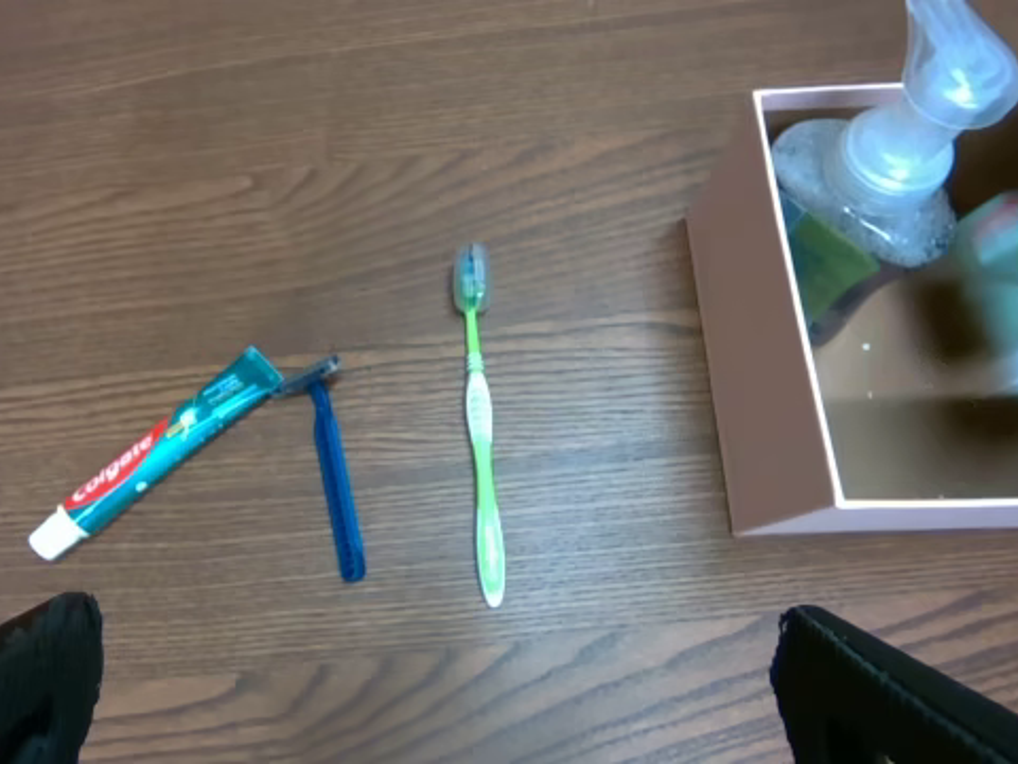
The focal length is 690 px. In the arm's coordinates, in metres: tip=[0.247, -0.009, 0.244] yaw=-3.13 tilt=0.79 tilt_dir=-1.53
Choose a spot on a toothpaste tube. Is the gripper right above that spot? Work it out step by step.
Toothpaste tube: at (249, 380)
Where the gripper would land: (450, 625)
Error right in the image ≈ -0.109 m
Error up in the image ≈ 0.123 m
Image right, in the arm's axes = (cos(yaw), sin(yaw)) = (cos(-3.13), sin(-3.13)) = (-1.000, -0.012)
Image up, in the arm's axes = (-sin(yaw), cos(yaw)) = (0.012, -1.000)
Move = error right × image right + error up × image up = -0.109 × (-1.000, -0.012) + 0.123 × (0.012, -1.000) = (0.110, -0.122) m
Target = tip + move = (0.247, -0.009) + (0.110, -0.122) = (0.357, -0.131) m
Length of the move = √(0.110² + (-0.122)²) = 0.164 m
Lined up (within 0.02 m)? 0.164 ≥ 0.02, so no
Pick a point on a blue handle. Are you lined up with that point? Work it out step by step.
Blue handle: at (327, 427)
Where the gripper would land: (450, 625)
Error right in the image ≈ -0.064 m
Error up in the image ≈ 0.098 m
Image right, in the arm's axes = (cos(yaw), sin(yaw)) = (cos(-3.13), sin(-3.13)) = (-1.000, -0.012)
Image up, in the arm's axes = (-sin(yaw), cos(yaw)) = (0.012, -1.000)
Move = error right × image right + error up × image up = -0.064 × (-1.000, -0.012) + 0.098 × (0.012, -1.000) = (0.065, -0.097) m
Target = tip + move = (0.247, -0.009) + (0.065, -0.097) = (0.312, -0.106) m
Length of the move = √(0.065² + (-0.097)²) = 0.117 m
Lined up (within 0.02 m)? 0.117 ≥ 0.02, so no
